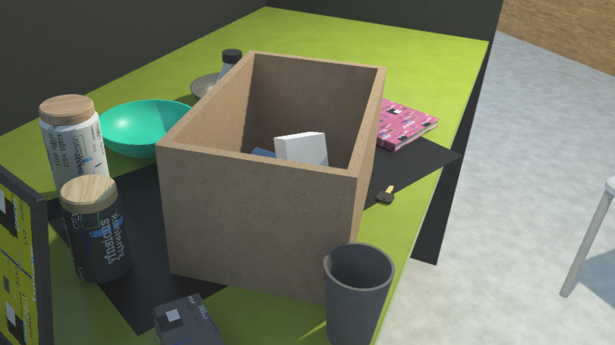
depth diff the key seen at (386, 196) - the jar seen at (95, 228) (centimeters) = 21.9
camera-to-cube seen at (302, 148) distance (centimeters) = 59.1
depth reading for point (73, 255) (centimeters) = 54.9
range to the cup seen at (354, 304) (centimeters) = 46.2
